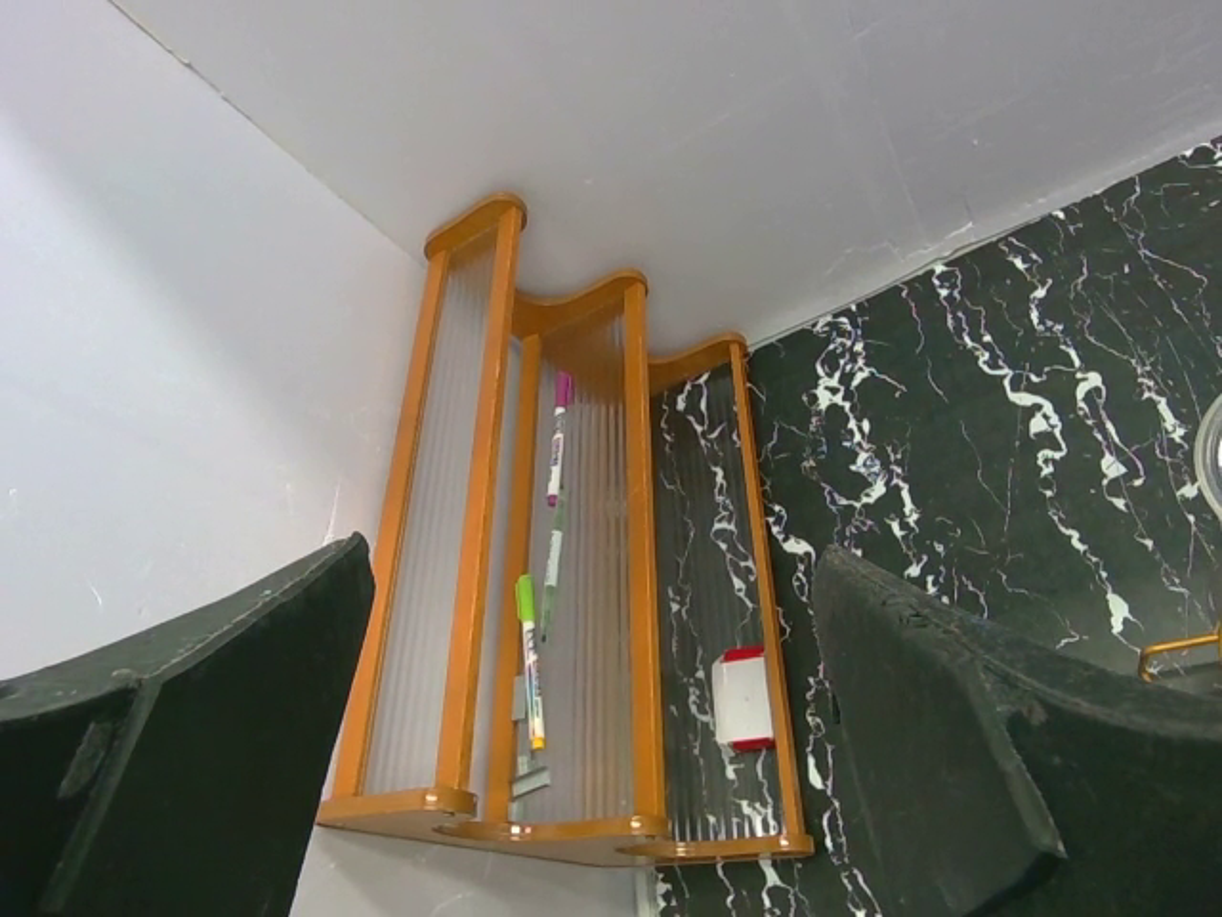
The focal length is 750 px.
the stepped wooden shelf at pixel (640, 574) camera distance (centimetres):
55.0
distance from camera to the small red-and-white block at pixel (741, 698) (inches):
23.8
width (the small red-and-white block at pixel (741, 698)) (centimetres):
4.5
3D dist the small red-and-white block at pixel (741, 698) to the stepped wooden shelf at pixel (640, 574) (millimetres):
149
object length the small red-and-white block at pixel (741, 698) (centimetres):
8.1
